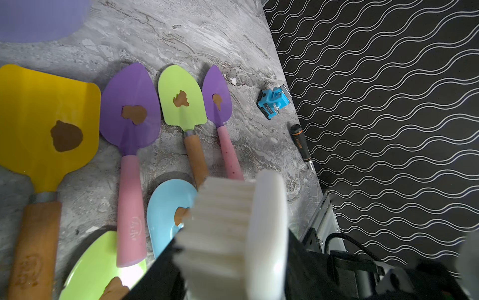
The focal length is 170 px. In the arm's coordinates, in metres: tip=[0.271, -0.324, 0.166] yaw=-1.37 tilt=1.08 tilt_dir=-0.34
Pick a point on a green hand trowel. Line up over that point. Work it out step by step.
Green hand trowel: at (95, 270)
Where the gripper would land: (151, 226)
Gap right in the image ≈ -0.041 m
Gap up in the image ≈ -0.034 m
Image right, in the arm's axes = (cos(yaw), sin(yaw)) = (cos(-1.37), sin(-1.37)) = (0.199, -0.980)
Image up, in the arm's axes = (-sin(yaw), cos(yaw)) = (0.980, 0.199)
Move = gap right × image right + gap up × image up = -0.041 × (0.199, -0.980) + (-0.034) × (0.980, 0.199) = (-0.041, 0.033) m
New position = tip + move = (0.271, -0.324) + (-0.041, 0.033) = (0.230, -0.291) m
Length of the move = √((-0.041)² + 0.033²) = 0.053 m
Lined up to begin with (within 0.02 m)? 0.053 ≥ 0.02, so no
